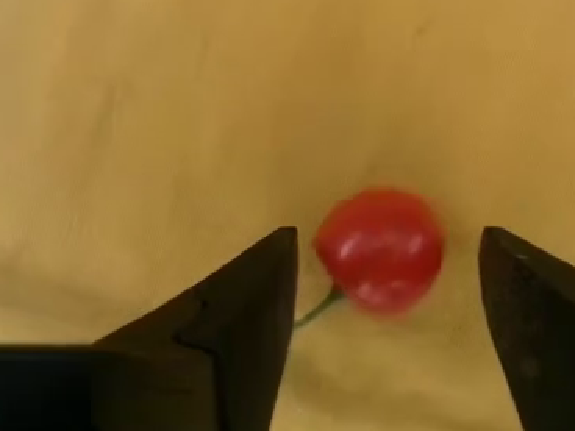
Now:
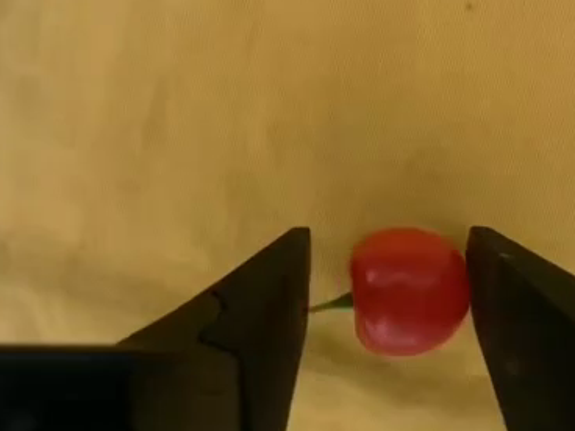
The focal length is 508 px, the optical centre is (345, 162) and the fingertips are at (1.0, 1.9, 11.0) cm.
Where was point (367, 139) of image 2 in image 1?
[325, 144]
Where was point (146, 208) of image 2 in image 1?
[87, 210]
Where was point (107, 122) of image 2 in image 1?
[50, 124]
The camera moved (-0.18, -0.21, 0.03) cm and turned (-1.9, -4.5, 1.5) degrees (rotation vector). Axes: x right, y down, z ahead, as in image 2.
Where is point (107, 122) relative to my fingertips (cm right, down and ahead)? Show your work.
Match in image 1: (50, 124)
Lens distortion: small
Corrected for the turn = (50, 124) rotated by (1.9, 4.5, -1.5) degrees = (99, 116)
Shift in x = 99 - 107 = -8 px, too small to triangulate
Estimated depth ≈ 11.8 cm
Right of the camera = (x - centre x) · depth / focal length = (107 - 345) · 11.8 / 508 = -5.5 cm
Down from the camera = (y - centre y) · depth / focal length = (122 - 162) · 11.8 / 508 = -0.9 cm
From the fingertips = (right, down, depth) - fingertips = (-5.5, -0.9, 11.8) - (1.0, 1.9, 11.0) = (-6.5, -2.8, 0.8) cm
Between the fingers? no
